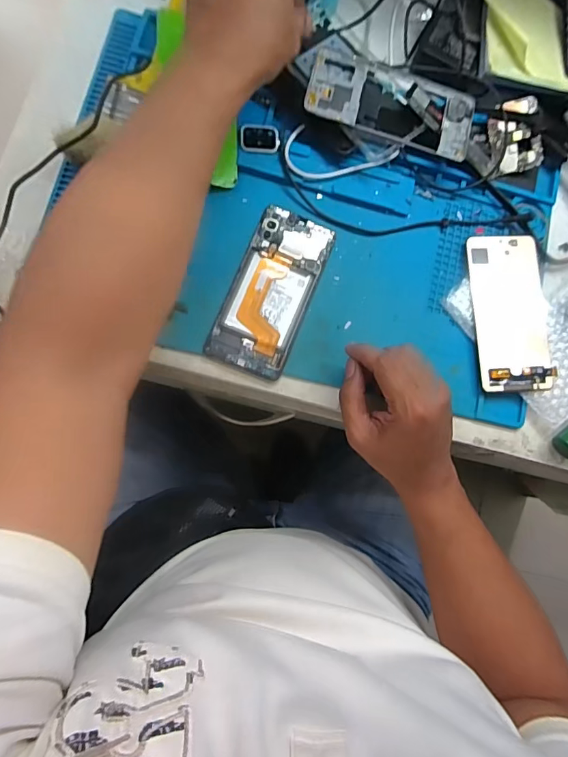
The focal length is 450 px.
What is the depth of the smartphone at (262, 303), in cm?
41.9
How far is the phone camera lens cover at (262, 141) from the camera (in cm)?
43.8
